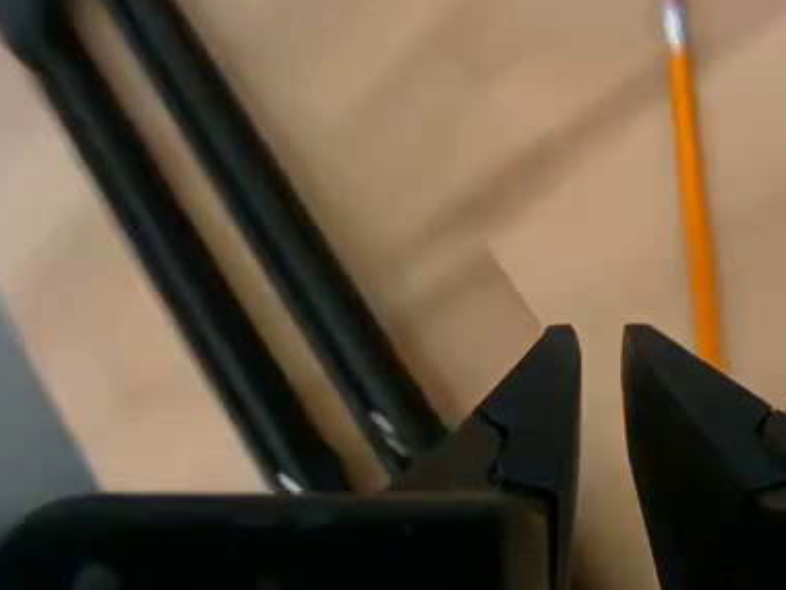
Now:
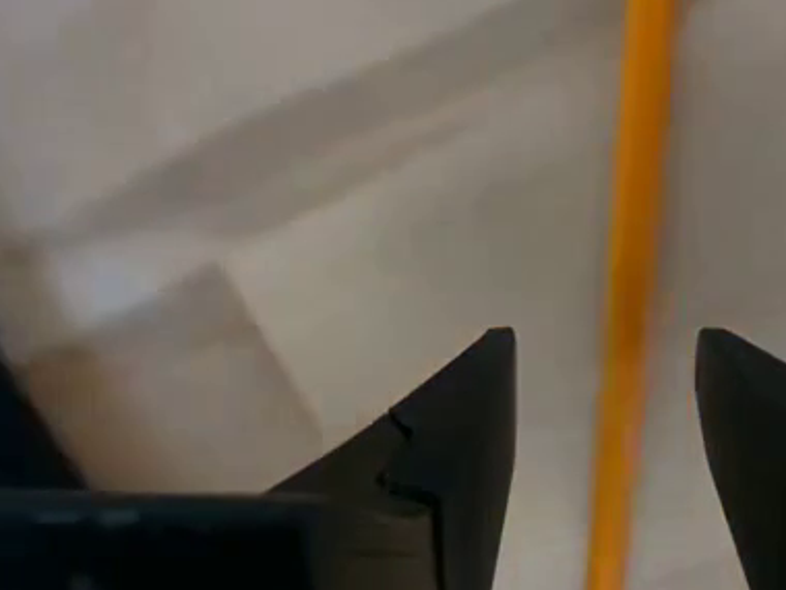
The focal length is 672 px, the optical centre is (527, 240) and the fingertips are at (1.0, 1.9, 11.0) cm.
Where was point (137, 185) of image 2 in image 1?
[444, 210]
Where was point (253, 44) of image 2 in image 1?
[495, 131]
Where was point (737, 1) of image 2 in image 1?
[722, 67]
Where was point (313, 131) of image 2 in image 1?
[527, 166]
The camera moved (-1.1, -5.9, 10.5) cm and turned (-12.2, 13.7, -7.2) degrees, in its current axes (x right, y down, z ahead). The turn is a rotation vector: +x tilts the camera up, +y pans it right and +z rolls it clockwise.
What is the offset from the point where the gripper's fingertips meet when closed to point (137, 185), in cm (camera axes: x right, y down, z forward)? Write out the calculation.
Same point in image 1: (444, 210)
Lens distortion: small
Without the rotation = (444, 210) rotated by (12.2, -13.7, 7.2) degrees = (281, 34)
Parallax in y = 34 - 185 = -151 px
Pixels from centre = 34 - 240 = -206 px
Depth = (focal length * move down - pixels from centre * move ahead) / parallax = (672 * (-5.9) - (-206) * 10.5) / (-151) = (-3964.8 - (-2163)) / (-151) = -1801.8 / (-151) = 11.9 cm
Right of the camera = (x - centre x) * depth / focal length = (137 - 527) * 11.9 / 672 = -6.9 cm
Down from the camera = (y - centre y) * depth / focal length = (185 - 240) * 11.9 / 672 = -1.0 cm
Offset = (right, down, depth) - fingertips = (-6.9, -1.0, 11.9) - (1.0, 1.9, 11.0) = (-7.9, -2.9, 0.9) cm
Is that point where the fingertips would close? no
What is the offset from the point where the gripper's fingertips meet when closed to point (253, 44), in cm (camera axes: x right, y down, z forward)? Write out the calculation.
Same point in image 1: (495, 131)
Lens distortion: small
Without the rotation = (495, 131) rotated by (12.2, -13.7, 7.2) degrees = (347, -46)
Parallax in x = 347 - 253 = 94 px
Pixels from centre = 347 - 527 = -180 px
Depth = (focal length * move right - pixels from centre * move ahead) / parallax = (672 * (-1.1) - (-180) * 10.5) / 94 = (-739.2 - (-1890)) / 94 = 1150.8 / 94 = 12.2 cm
Right of the camera = (x - centre x) * depth / focal length = (253 - 527) * 12.2 / 672 = -5.0 cm
Down from the camera = (y - centre y) * depth / focal length = (44 - 240) * 12.2 / 672 = -3.6 cm
Offset = (right, down, depth) - fingertips = (-5.0, -3.6, 12.2) - (1.0, 1.9, 11.0) = (-6.0, -5.5, 1.2) cm
Is that point where the fingertips would close? no
